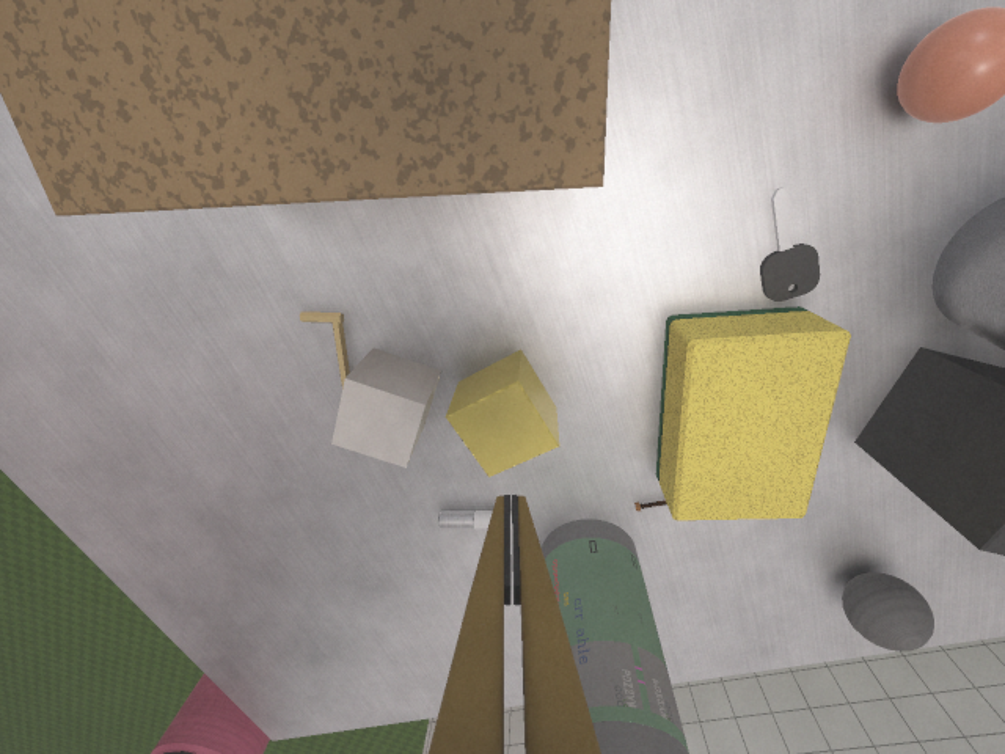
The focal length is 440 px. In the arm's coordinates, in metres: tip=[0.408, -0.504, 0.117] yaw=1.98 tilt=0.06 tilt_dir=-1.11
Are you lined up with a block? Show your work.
Block: pixel (504, 415)
Where the gripper would land: (517, 420)
Error right in the picture ≈ -0.006 m
Error up in the picture ≈ 0.002 m
Picture right, in the arm's axes = (cos(yaw), sin(yaw)) = (cos(1.98), sin(1.98)) = (-0.398, 0.917)
Picture up, in the arm's axes = (-sin(yaw), cos(yaw)) = (-0.917, -0.398)
Move = error right × picture right + error up × picture up = -0.006 × (-0.398, 0.917) + 0.002 × (-0.917, -0.398) = (0.001, -0.006) m
Target = tip + move = (0.408, -0.504) + (0.001, -0.006) = (0.409, -0.510) m
Distance to move = √(0.001² + (-0.006)²) = 0.006 m
Lined up (within 0.02 m)? 0.006 < 0.02, so yes
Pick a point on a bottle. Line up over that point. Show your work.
Bottle: pixel (614, 638)
Where the gripper would land: (517, 420)
Error right in the picture ≈ 0.044 m
Error up in the picture ≈ -0.090 m
Picture right, in the arm's axes = (cos(yaw), sin(yaw)) = (cos(1.98), sin(1.98)) = (-0.398, 0.917)
Picture up, in the arm's axes = (-sin(yaw), cos(yaw)) = (-0.917, -0.398)
Move = error right × picture right + error up × picture up = 0.044 × (-0.398, 0.917) + (-0.090) × (-0.917, -0.398) = (0.065, 0.076) m
Target = tip + move = (0.408, -0.504) + (0.065, 0.076) = (0.473, -0.428) m
Distance to move = √(0.065² + 0.076²) = 0.100 m
Lined up to begin with (within 0.02 m)? 0.100 ≥ 0.02, so no
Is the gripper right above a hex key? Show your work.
Hex key: pixel (338, 336)
Where the gripper would land: (517, 420)
Error right in the picture ≈ -0.091 m
Error up in the picture ≈ 0.026 m
Picture right, in the arm's axes = (cos(yaw), sin(yaw)) = (cos(1.98), sin(1.98)) = (-0.398, 0.917)
Picture up, in the arm's axes = (-sin(yaw), cos(yaw)) = (-0.917, -0.398)
Move = error right × picture right + error up × picture up = -0.091 × (-0.398, 0.917) + 0.026 × (-0.917, -0.398) = (0.012, -0.094) m
Target = tip + move = (0.408, -0.504) + (0.012, -0.094) = (0.420, -0.598) m
Distance to move = √(0.012² + (-0.094)²) = 0.095 m
Lined up (within 0.02 m)? 0.095 ≥ 0.02, so no
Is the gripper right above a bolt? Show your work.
Bolt: pixel (649, 505)
Where the gripper would land: (517, 420)
Error right in the picture ≈ 0.074 m
Error up in the picture ≈ -0.076 m
Picture right, in the arm's axes = (cos(yaw), sin(yaw)) = (cos(1.98), sin(1.98)) = (-0.398, 0.917)
Picture up, in the arm's axes = (-sin(yaw), cos(yaw)) = (-0.917, -0.398)
Move = error right × picture right + error up × picture up = 0.074 × (-0.398, 0.917) + (-0.076) × (-0.917, -0.398) = (0.040, 0.098) m
Target = tip + move = (0.408, -0.504) + (0.040, 0.098) = (0.448, -0.406) m
Distance to move = √(0.040² + 0.098²) = 0.106 m
Lined up (within 0.02 m)? 0.106 ≥ 0.02, so no
